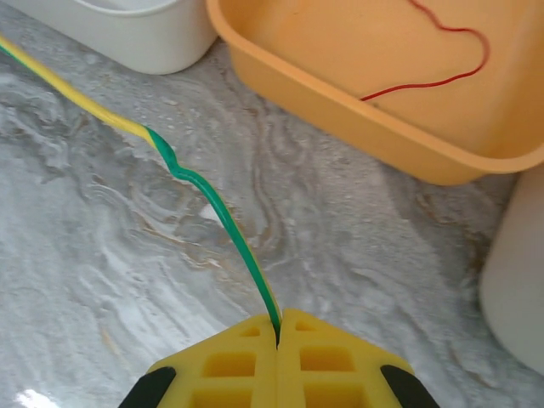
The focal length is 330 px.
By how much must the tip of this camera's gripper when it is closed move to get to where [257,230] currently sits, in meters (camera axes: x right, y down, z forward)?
(-0.013, -0.016, 0.153)

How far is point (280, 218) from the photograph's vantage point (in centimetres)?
25.0

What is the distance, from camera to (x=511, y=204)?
25.3 cm

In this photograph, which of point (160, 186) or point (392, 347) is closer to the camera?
point (392, 347)

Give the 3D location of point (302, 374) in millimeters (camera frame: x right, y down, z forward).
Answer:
(5, 32, 61)

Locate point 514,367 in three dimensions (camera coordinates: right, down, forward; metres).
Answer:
(0.165, 0.112, 0.225)

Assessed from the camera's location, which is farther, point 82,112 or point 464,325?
point 82,112

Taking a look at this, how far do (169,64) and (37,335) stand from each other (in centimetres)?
21.6

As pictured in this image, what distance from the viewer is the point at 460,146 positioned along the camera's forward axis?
0.879 feet

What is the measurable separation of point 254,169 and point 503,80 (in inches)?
9.08

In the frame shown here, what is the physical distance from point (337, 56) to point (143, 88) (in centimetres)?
16.9

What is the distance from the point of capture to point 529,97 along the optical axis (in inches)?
10.18

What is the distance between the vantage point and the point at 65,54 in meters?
0.285

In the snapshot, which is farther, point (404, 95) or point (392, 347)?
point (404, 95)

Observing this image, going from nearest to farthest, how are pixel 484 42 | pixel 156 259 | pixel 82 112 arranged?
pixel 156 259, pixel 82 112, pixel 484 42

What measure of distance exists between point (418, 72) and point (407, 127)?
0.123m

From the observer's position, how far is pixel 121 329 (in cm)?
22.3

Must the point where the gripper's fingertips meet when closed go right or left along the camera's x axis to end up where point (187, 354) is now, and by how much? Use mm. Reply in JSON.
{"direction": "left", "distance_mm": 19}

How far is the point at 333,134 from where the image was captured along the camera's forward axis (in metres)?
0.263

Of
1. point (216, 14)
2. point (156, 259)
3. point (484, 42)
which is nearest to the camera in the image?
point (216, 14)

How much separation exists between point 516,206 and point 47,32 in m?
0.417

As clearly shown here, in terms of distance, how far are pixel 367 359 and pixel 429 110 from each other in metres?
0.263

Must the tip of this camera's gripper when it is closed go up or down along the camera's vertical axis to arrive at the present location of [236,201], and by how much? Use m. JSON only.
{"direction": "up", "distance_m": 0.037}

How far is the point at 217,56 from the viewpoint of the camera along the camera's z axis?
29.0cm

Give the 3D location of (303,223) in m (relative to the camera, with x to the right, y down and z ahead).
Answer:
(0.023, 0.015, 0.249)

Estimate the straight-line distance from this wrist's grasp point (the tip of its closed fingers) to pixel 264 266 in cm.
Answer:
14.6

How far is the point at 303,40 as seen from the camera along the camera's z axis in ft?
0.957
